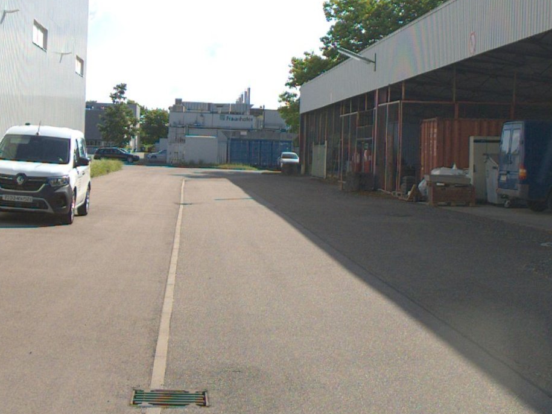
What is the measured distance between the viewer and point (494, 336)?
833 cm

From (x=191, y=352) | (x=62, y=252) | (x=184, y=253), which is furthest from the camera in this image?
(x=184, y=253)

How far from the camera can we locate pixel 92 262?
1304 cm

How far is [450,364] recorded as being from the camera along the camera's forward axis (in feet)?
23.9

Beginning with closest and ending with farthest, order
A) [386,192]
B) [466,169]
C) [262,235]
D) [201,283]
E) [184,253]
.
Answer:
[201,283]
[184,253]
[262,235]
[466,169]
[386,192]

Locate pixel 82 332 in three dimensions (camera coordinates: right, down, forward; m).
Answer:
(-1.64, 1.02, 8.27)

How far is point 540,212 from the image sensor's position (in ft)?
83.2

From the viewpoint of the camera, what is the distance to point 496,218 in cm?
2274

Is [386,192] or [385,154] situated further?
[385,154]

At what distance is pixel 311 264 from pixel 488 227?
8.04 m

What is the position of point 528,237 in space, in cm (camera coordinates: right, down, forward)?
(457, 52, 1806)

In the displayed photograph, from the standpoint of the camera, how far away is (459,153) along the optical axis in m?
32.4

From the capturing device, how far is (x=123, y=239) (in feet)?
53.6

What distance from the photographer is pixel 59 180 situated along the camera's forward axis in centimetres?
1811

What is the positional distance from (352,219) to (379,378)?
15.4 metres

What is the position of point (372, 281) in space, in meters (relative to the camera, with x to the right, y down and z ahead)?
(1.13, 0.83, 11.61)

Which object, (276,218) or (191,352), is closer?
(191,352)

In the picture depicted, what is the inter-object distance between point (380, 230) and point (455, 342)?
1101 centimetres

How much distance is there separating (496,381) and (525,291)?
4522 mm

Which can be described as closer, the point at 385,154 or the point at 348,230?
the point at 348,230

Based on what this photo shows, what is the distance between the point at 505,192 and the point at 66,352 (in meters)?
20.2

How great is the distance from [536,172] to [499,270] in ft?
41.7

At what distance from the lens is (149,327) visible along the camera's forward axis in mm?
8748
